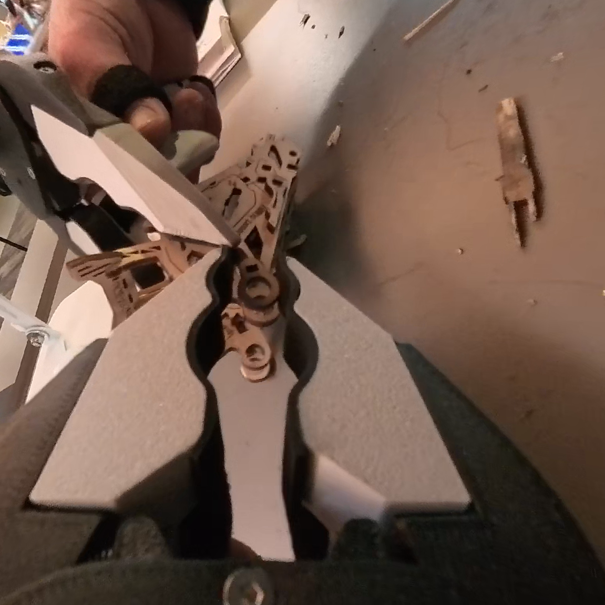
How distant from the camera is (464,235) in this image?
6.01 inches

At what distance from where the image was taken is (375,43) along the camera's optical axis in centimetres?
22.6

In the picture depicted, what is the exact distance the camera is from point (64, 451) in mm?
66

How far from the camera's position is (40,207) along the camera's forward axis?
0.664 ft

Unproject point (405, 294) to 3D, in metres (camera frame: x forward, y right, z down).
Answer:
(0.158, 0.036, -0.003)

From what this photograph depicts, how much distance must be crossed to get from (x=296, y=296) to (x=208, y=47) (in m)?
0.347

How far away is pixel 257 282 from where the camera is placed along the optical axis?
0.463ft

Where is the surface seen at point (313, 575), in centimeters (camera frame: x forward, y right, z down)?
(5.2, 0.1, 3.3)

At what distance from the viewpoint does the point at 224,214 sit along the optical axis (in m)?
0.162

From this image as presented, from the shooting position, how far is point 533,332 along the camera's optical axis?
128mm

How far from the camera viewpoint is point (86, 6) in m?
0.185

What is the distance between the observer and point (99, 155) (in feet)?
0.476

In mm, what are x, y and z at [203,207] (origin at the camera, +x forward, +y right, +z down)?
(143, -35, -33)
